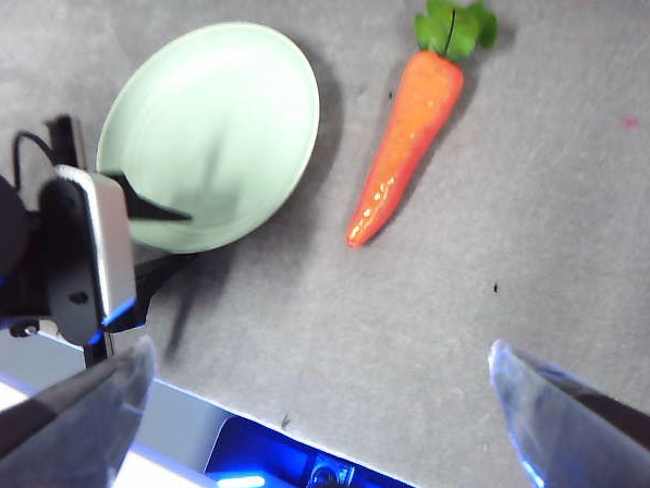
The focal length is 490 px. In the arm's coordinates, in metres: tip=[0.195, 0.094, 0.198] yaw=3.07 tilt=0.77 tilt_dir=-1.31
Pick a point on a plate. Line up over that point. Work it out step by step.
Plate: pixel (210, 130)
Where the gripper would land: (415, 404)
Offset right in the picture: about -0.159 m
Offset up in the picture: about 0.222 m
Picture right, in the arm's axes = (cos(yaw), sin(yaw)) = (cos(3.07), sin(3.07)) = (-0.997, 0.072)
Picture up, in the arm's axes = (-sin(yaw), cos(yaw)) = (-0.072, -0.997)
Move = offset right * picture right + offset up * picture up = -0.159 * (-0.997, 0.072) + 0.222 * (-0.072, -0.997) = (0.143, -0.233) m
Target = tip + move = (0.195, 0.094) + (0.143, -0.233) = (0.338, -0.139) m
Distance to move = sqrt(0.143^2 + (-0.233)^2) = 0.273 m
Lined up to begin with (within 0.02 m)? 0.273 >= 0.02, so no
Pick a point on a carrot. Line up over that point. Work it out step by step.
Carrot: pixel (430, 87)
Where the gripper would land: (415, 404)
Offset right in the picture: about 0.025 m
Offset up in the picture: about 0.196 m
Picture right, in the arm's axes = (cos(yaw), sin(yaw)) = (cos(3.07), sin(3.07)) = (-0.997, 0.072)
Picture up, in the arm's axes = (-sin(yaw), cos(yaw)) = (-0.072, -0.997)
Move = offset right * picture right + offset up * picture up = 0.025 * (-0.997, 0.072) + 0.196 * (-0.072, -0.997) = (-0.039, -0.194) m
Target = tip + move = (0.195, 0.094) + (-0.039, -0.194) = (0.156, -0.100) m
Distance to move = sqrt((-0.039)^2 + (-0.194)^2) = 0.198 m
Lined up to begin with (within 0.02 m)? 0.198 >= 0.02, so no
